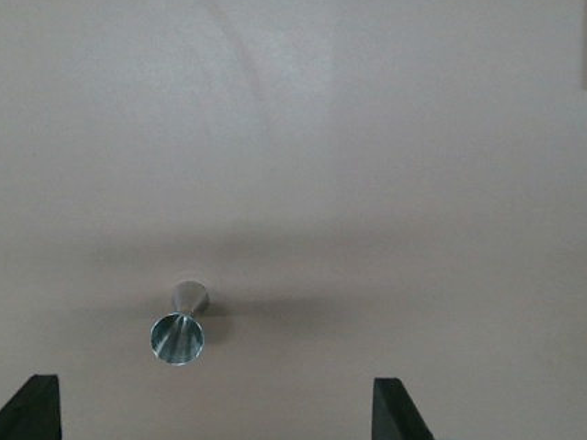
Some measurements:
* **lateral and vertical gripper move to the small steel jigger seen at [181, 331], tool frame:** 0.055 m left, 0.097 m down
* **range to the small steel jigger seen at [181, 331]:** 0.481 m
